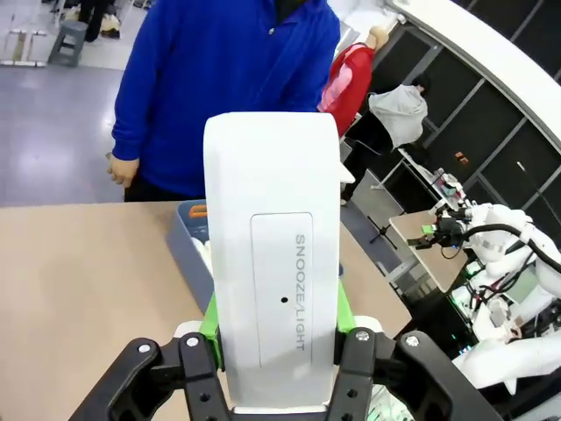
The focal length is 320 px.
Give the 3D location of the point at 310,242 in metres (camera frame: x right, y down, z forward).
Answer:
(0.010, 0.009, 0.101)

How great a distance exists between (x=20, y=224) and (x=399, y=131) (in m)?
3.187

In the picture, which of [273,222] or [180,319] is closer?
[273,222]

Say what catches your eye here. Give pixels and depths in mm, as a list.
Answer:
- clock (271, 220): 99 mm

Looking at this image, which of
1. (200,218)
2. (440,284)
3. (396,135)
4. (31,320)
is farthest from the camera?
(396,135)

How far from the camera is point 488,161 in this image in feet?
12.597

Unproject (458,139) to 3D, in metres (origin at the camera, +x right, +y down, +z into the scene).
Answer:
(2.654, -1.130, 4.118)

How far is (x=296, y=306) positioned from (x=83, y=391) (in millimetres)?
466

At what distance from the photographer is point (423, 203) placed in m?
4.663

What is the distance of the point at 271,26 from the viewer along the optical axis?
1.965 ft

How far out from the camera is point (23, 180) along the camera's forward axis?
134.7 centimetres

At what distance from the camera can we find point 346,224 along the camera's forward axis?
3.358 m

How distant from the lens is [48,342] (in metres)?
0.379

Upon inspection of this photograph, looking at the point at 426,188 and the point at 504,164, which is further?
the point at 426,188

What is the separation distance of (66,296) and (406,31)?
566.1cm

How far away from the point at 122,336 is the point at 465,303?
6.502ft

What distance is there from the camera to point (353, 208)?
12.323ft

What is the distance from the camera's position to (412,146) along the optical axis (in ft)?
15.060
